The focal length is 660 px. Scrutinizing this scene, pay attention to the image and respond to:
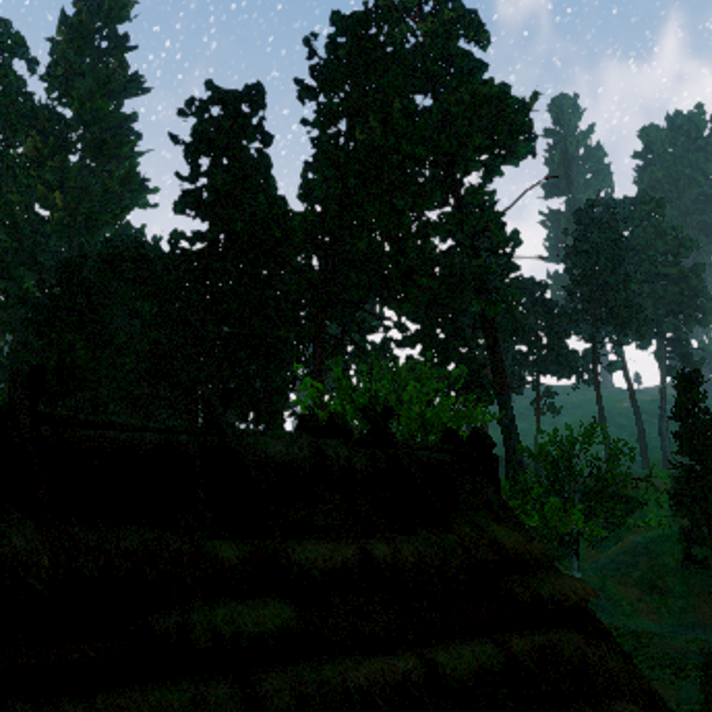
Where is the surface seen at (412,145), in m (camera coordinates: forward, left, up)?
(44.32, -3.87, 14.40)

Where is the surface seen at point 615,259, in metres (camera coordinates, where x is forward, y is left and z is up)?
(73.71, -28.96, 11.00)

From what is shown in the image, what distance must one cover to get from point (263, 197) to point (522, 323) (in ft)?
121

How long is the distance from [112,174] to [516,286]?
46453mm

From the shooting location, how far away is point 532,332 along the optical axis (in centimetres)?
7576

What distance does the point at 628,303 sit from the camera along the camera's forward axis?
240ft

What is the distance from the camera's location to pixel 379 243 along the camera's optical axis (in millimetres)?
45523

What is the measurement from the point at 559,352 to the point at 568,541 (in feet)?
137

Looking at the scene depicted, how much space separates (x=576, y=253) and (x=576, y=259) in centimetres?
192

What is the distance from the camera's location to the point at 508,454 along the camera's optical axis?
162ft

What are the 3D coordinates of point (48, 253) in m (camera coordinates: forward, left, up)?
(69.63, 32.70, 11.14)

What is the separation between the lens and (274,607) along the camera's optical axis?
4648 millimetres

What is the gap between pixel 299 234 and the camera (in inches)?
1745

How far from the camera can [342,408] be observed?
449 inches

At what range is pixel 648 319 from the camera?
7065cm

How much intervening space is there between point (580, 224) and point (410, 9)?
31666 millimetres

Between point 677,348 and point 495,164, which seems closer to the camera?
point 495,164

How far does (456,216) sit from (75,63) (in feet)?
175

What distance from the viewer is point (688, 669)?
2957 centimetres
